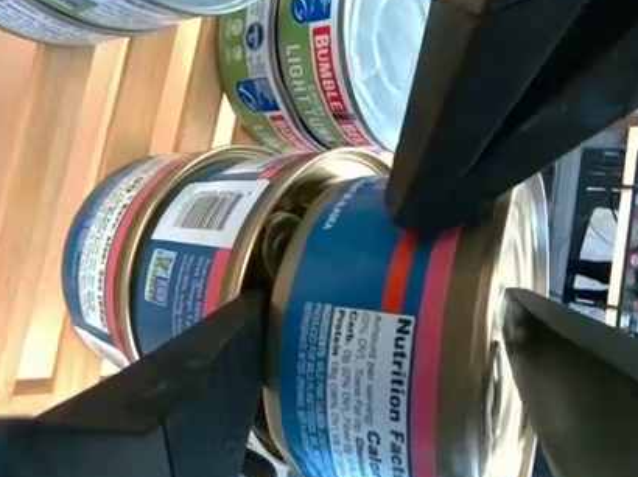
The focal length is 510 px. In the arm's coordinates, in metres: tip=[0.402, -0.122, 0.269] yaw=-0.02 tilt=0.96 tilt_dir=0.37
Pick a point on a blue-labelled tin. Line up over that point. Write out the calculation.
Blue-labelled tin: at (147, 266)
Going straight down, the gripper lands at: (114, 279)
Gap right in the image ≈ -0.018 m (measured parallel to the ground, though from here the point appears right of the landing spot)
Gap up in the image ≈ 0.009 m
Image right, in the arm's axes = (cos(yaw), sin(yaw)) = (cos(-0.02), sin(-0.02)) = (1.000, -0.020)
Image up, in the arm's axes = (-sin(yaw), cos(yaw)) = (0.020, 1.000)
Move = gap right · image right + gap up · image up = -0.018 · (1.000, -0.020) + 0.009 · (0.020, 1.000) = (-0.018, 0.009) m
Target = tip + move = (0.402, -0.122) + (-0.018, 0.009) = (0.384, -0.113) m
Length of the move = √((-0.018)² + 0.009²) = 0.02012 m
Lined up already (within 0.02 m)? 0.02012 ≥ 0.02, so no
